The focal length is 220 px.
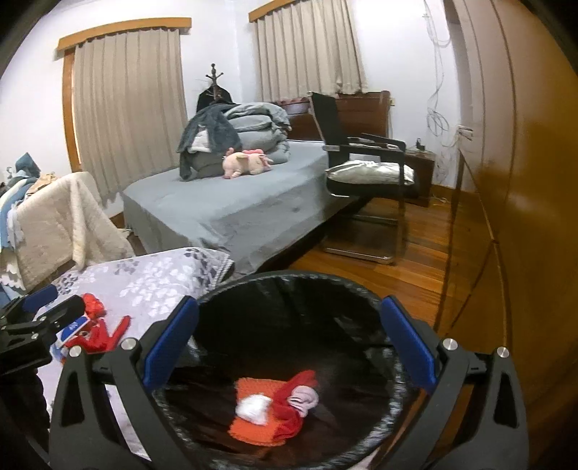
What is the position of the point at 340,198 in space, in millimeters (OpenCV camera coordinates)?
(338, -256, 1434)

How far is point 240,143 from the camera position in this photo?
4.561 ft

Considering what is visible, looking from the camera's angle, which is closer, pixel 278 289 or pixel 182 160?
pixel 278 289

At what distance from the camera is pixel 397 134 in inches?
74.41

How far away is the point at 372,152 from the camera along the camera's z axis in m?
0.898

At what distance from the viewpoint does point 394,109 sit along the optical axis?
1771mm

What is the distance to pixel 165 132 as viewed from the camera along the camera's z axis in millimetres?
2215

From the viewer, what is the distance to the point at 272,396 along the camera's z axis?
307 millimetres

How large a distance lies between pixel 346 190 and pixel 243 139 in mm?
801

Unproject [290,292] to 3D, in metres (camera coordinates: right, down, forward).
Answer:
(0.001, 0.094, 0.373)

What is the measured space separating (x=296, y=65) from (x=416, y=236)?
7.623 ft

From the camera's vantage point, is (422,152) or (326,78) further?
(326,78)

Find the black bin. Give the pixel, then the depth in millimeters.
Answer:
[359, 290], 320 millimeters

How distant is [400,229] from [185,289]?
1006 millimetres

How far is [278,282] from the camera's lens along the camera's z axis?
1.232 feet

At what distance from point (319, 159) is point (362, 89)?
3.850ft

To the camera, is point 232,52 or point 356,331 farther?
point 232,52

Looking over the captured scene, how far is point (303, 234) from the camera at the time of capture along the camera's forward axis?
3.967 ft
